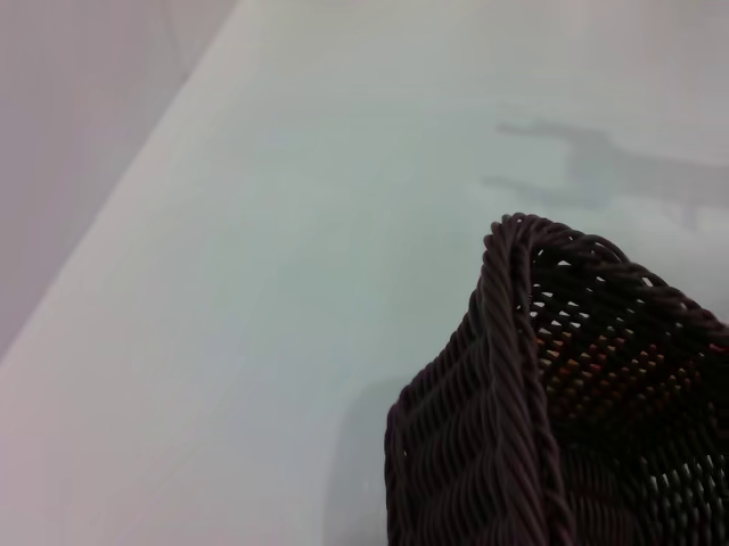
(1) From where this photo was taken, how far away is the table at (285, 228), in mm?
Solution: Its depth is about 491 millimetres.
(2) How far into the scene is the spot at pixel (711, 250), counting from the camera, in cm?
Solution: That's 43.8 centimetres.
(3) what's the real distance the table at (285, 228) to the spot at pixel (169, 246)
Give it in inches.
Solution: Best guess: 3.3 inches.
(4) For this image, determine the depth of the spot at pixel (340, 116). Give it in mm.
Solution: That's 552 millimetres.
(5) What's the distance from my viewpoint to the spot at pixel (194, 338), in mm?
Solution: Approximately 441 millimetres.
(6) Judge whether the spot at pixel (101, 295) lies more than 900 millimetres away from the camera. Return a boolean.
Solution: False
